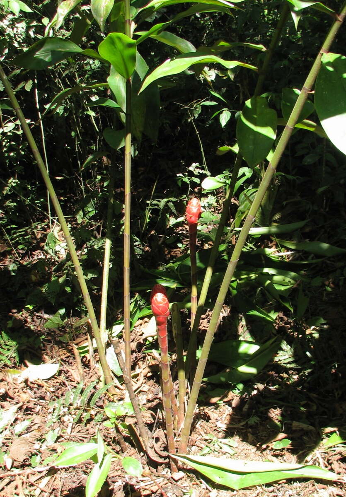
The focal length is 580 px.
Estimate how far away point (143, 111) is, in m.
1.48
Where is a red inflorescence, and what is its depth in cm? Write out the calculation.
Position in the image: (160, 308)
Edge pixels: (158, 293), (162, 324)
Size in the image = √((162 - 158)² + (324 - 293)²) = 31 px
Actual size ≈ 7.0 cm
Distance from the camera = focal length × actual size / size in the image = 580 × 7.0 / 31 = 131.0 cm
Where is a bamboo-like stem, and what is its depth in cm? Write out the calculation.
Position in the image: (229, 194)
Edge pixels: (185, 370), (284, 5)
Size in the image = √((284 - 185)² + (370 - 5)²) = 378 px
Actual size ≈ 96.7 cm
Distance from the camera = focal length × actual size / size in the image = 580 × 96.7 / 378 = 148.4 cm
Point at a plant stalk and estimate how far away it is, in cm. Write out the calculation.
Position in the image: (107, 255)
Edge pixels: (102, 343), (112, 164)
Size in the image = √((112 - 102)² + (343 - 164)²) = 179 px
Actual size ≈ 56.4 cm
Distance from the camera = focal length × actual size / size in the image = 580 × 56.4 / 179 = 182.7 cm
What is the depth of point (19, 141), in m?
2.43
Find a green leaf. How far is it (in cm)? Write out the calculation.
Position in the image: (251, 471)
Edge pixels: (172, 455), (336, 476)
Size in the image = √((336 - 172)² + (476 - 455)²) = 165 px
Actual size ≈ 41.1 cm
Distance from the camera = focal length × actual size / size in the image = 580 × 41.1 / 165 = 144.5 cm
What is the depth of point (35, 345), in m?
1.98
